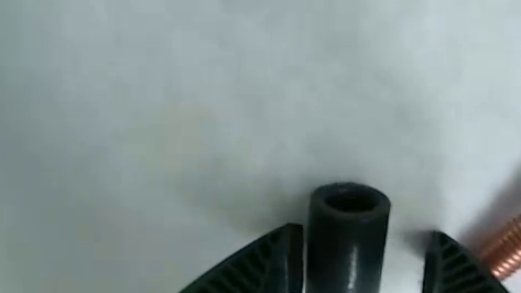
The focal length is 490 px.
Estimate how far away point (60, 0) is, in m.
0.109
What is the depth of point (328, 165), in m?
0.124
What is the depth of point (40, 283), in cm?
14.3
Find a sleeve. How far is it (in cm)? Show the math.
Position in the image: (348, 260)
Edge pixels: (307, 258), (381, 267)
Apparent size = √((381 - 307)² + (267 - 258)²) = 75 px
Real size ≈ 1.9 cm
Depth = focal length × real size / apparent size = 490 × 1.9 / 75 = 12.4 cm
